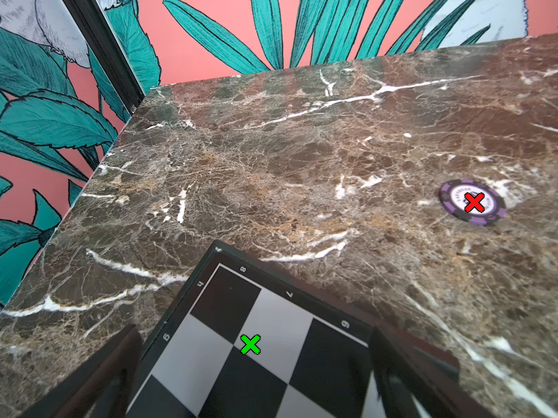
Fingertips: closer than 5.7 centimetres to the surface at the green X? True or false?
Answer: true
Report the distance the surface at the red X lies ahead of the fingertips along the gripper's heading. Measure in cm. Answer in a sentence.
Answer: Only counting the approach direction, the surface at the red X is forward of the fingertip plane by 9.6 centimetres.
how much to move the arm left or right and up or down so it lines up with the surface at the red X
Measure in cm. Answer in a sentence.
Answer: To point right at the surface at the red X, I need to shift 16.8 centimetres to the right and 0.8 centimetres up.
